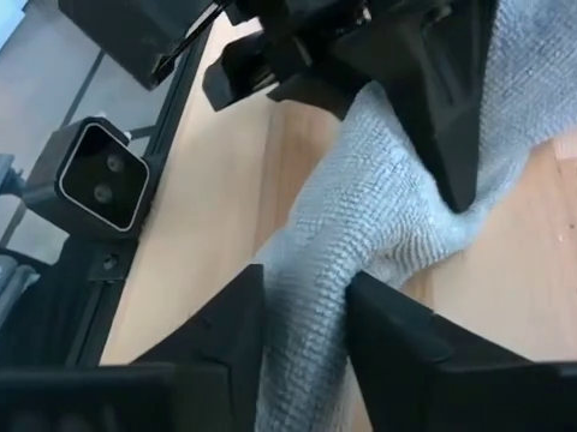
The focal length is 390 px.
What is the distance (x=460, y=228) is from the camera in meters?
0.131

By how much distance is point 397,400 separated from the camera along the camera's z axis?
0.071m

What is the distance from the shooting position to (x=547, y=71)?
0.122m

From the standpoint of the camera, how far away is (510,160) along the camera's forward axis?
0.449ft

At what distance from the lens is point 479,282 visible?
0.422 ft

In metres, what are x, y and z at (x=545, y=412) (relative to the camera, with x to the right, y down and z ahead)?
(0.025, 0.019, 0.039)

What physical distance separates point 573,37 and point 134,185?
0.612ft

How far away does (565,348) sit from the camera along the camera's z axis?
11.1cm

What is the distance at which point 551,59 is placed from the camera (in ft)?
0.394

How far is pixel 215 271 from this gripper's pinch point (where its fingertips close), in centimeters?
7.0

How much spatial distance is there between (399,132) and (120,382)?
10.5 cm

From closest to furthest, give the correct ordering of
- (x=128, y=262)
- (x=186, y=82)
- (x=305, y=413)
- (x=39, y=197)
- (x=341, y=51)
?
(x=305, y=413), (x=341, y=51), (x=39, y=197), (x=128, y=262), (x=186, y=82)

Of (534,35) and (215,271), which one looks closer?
(534,35)

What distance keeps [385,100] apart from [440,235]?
0.045m

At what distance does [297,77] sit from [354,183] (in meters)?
0.055

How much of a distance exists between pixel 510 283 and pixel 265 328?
80 mm

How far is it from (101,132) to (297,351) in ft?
0.490

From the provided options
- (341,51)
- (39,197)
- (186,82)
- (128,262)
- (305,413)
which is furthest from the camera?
(186,82)

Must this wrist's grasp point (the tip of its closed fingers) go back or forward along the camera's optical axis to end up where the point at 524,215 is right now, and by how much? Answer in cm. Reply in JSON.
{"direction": "forward", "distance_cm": 2.5}

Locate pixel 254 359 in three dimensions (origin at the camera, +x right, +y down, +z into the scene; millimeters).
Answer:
(-7, 30, 82)

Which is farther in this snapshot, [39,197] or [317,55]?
[39,197]

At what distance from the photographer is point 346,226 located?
101 millimetres

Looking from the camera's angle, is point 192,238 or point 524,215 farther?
point 192,238

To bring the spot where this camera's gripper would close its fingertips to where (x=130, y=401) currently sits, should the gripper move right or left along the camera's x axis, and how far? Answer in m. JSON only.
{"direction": "left", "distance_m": 0.021}

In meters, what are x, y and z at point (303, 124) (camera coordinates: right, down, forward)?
(0.007, -0.046, 0.198)

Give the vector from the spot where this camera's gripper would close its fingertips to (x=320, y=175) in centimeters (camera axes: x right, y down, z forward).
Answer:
(0.3, -3.0, 0.6)

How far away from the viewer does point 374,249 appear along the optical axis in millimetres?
103
